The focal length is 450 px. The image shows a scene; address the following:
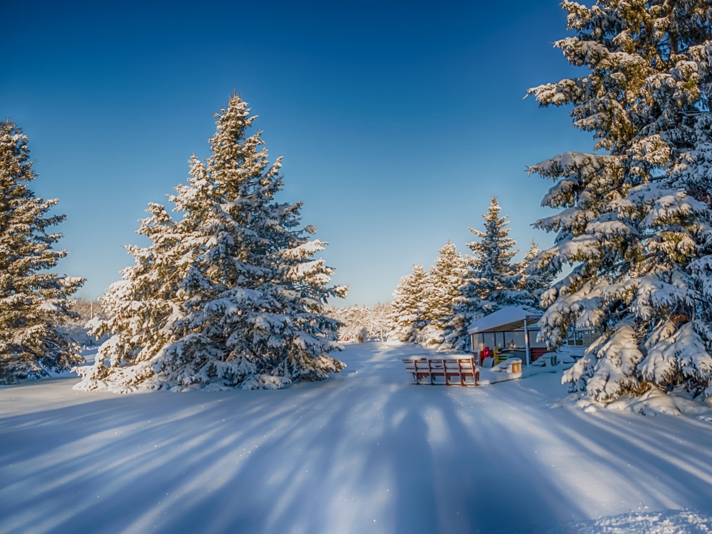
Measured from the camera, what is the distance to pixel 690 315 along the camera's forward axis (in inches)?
341

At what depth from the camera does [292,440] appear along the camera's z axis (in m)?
7.51

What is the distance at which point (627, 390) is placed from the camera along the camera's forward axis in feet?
31.2

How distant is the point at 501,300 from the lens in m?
30.2

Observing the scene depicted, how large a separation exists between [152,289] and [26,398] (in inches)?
192

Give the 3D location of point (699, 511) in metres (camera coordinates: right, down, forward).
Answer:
(3.22, 2.29, 3.96)

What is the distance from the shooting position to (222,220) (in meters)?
16.1

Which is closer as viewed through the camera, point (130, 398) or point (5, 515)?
point (5, 515)

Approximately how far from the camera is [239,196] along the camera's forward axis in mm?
17118

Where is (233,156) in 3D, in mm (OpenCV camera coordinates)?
(-4535, -4148, 17655)

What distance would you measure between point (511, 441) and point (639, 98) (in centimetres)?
868

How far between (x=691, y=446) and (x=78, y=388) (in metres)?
17.6

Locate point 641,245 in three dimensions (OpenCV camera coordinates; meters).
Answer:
(6.21, -0.47, 9.34)

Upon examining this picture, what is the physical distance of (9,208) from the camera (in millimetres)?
21704

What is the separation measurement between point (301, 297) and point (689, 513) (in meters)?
13.5

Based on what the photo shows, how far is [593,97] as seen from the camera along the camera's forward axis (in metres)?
10.5

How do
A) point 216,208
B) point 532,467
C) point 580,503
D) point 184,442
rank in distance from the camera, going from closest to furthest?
point 580,503 → point 532,467 → point 184,442 → point 216,208

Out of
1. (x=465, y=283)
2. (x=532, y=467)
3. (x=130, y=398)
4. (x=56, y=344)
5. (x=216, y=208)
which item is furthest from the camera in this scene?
(x=465, y=283)

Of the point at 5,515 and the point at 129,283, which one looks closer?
the point at 5,515

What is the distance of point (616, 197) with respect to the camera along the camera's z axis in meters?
9.91

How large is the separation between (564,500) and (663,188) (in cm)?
767

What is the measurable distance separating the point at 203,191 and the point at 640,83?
558 inches

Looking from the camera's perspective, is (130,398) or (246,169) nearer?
(130,398)
